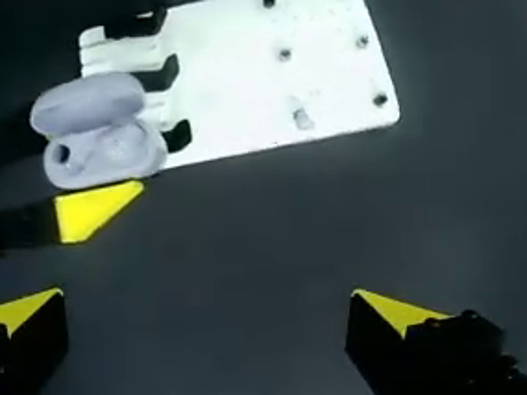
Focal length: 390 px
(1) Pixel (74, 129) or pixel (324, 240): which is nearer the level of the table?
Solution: Pixel (324, 240) is lower.
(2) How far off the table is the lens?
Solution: It's 0.356 m up.
